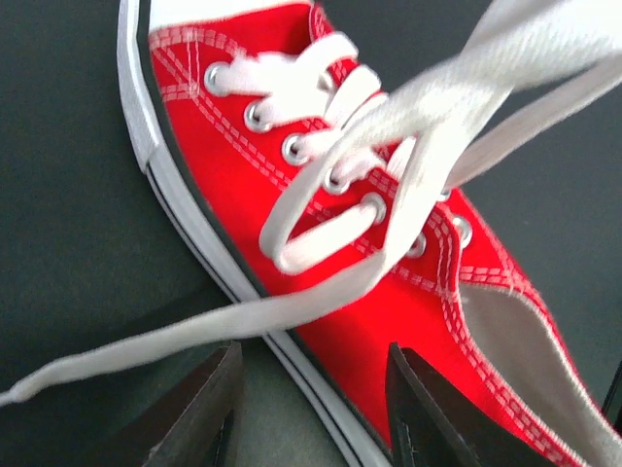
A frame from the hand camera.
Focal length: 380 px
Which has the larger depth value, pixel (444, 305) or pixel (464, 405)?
Pixel (444, 305) is deeper.
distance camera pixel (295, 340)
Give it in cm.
Approximately 11.1 cm.
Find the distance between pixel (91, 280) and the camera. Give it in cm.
Around 11.9 cm.
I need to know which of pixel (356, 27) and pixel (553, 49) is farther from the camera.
It's pixel (356, 27).
